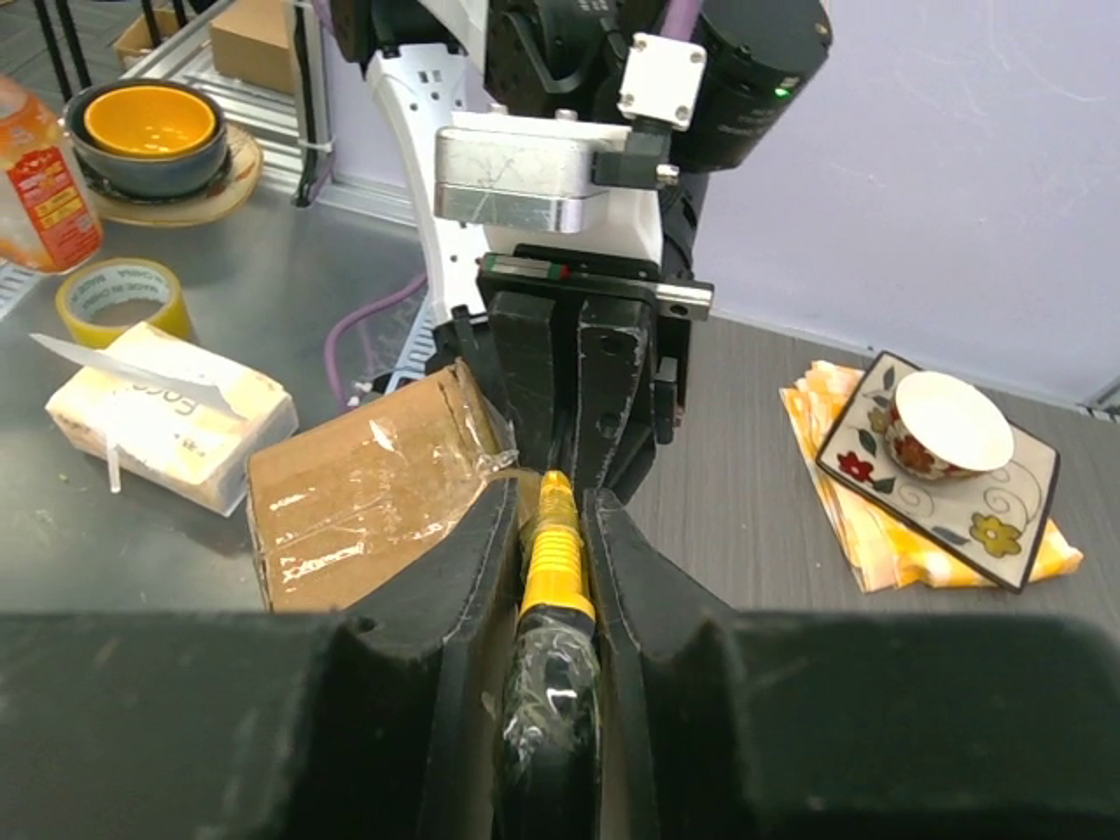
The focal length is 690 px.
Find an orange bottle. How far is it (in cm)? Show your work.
Location: (39, 175)
Opposite edges: (50, 112), (50, 272)
Size in the image = 272 - 112 = 160 px
Actual size ≈ 13.8 cm
Depth = focal length * actual size / size in the image = 690 * 13.8 / 160 = 59.5 cm
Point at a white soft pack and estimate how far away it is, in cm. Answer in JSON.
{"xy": [167, 412], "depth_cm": 49.1}
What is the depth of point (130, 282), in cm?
61.1
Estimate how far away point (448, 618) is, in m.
0.075
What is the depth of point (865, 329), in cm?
85.0
